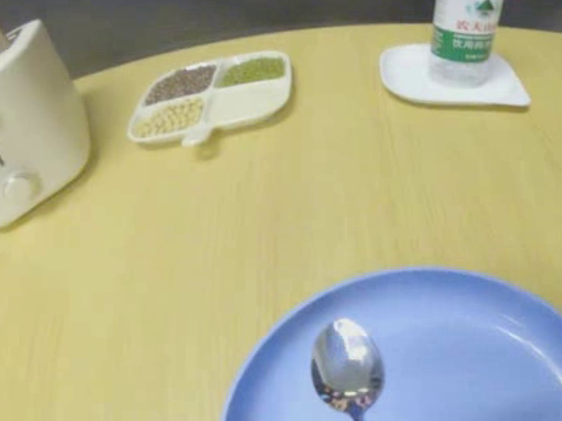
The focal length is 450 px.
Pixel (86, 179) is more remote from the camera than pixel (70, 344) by 126 mm.
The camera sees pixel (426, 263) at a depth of 280 mm.
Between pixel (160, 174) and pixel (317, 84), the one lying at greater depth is pixel (317, 84).
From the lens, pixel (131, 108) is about 492 mm away.
